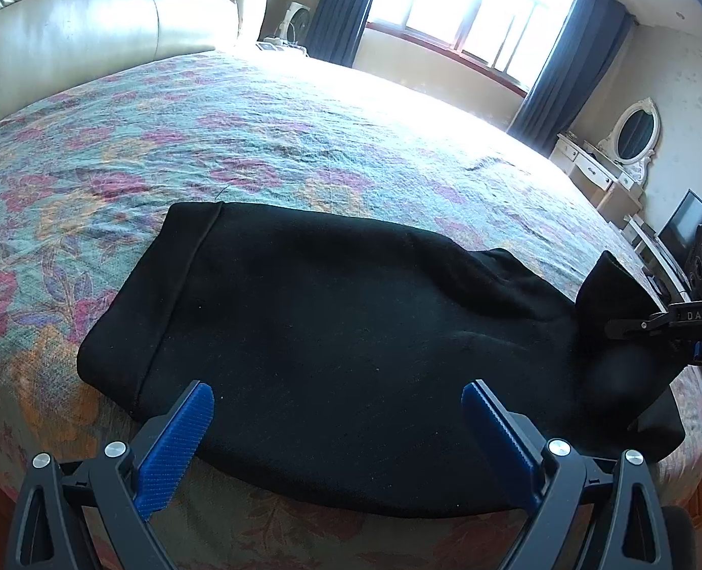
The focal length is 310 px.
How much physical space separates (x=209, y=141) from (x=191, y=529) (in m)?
0.39

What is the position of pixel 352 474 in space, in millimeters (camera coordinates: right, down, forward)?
(1, 85, 121)

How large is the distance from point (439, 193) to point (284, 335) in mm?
338

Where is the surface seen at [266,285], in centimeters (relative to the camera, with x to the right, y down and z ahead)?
(-4.8, 0.0, 17.1)

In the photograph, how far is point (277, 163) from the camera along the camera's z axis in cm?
33.2

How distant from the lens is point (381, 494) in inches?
4.65

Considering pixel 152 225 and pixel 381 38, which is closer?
pixel 152 225

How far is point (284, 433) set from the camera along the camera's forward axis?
12.6cm

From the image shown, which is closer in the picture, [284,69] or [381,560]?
[381,560]

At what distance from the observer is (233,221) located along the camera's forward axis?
19.4 centimetres

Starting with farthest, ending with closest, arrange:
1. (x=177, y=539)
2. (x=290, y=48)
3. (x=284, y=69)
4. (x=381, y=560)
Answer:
(x=290, y=48)
(x=284, y=69)
(x=381, y=560)
(x=177, y=539)

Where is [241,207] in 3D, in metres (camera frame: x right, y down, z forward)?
(-0.077, -0.055, 0.205)

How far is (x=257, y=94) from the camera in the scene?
20.76 inches

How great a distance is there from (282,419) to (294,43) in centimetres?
285.2

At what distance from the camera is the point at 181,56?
69.1 centimetres

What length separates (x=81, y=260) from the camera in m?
0.16

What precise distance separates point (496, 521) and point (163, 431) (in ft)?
0.62

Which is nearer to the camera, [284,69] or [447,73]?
[284,69]

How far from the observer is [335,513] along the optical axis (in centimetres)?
12.0

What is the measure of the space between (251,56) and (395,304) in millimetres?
1212

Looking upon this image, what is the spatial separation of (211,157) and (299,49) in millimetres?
2043

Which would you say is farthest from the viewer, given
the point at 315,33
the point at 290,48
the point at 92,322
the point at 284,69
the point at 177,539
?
the point at 315,33

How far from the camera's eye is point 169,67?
1.860 ft
